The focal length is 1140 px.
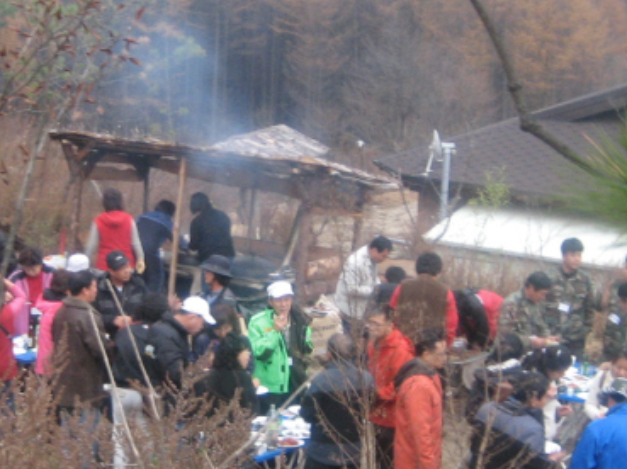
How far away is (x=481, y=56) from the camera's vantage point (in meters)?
37.0

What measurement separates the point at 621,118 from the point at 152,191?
16914mm

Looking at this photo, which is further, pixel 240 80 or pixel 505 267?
pixel 240 80

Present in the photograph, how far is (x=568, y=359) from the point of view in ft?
26.4

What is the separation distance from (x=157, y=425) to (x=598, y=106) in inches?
539

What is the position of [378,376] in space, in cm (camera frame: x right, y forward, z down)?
(35, 643, 79)

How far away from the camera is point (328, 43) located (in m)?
40.9

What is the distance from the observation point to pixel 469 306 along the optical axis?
874cm

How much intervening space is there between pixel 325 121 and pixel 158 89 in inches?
276

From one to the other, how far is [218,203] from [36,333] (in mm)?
13826

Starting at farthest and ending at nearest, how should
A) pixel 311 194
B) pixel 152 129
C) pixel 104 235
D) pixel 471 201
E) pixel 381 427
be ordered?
pixel 152 129 > pixel 471 201 > pixel 311 194 > pixel 104 235 > pixel 381 427

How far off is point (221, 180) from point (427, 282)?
6474mm

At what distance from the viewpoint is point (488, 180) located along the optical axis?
1605cm

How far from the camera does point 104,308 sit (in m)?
7.63

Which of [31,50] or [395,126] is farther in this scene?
[395,126]

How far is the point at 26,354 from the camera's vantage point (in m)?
7.63

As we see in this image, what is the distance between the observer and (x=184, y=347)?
651 centimetres

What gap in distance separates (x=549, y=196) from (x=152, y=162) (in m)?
11.6

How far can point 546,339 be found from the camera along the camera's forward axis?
900cm

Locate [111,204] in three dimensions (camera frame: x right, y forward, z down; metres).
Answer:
(-1.72, 9.62, -0.25)

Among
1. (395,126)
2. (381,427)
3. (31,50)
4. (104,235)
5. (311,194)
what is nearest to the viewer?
(31,50)

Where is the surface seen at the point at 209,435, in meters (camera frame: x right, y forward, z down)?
(-0.37, 4.03, 0.71)
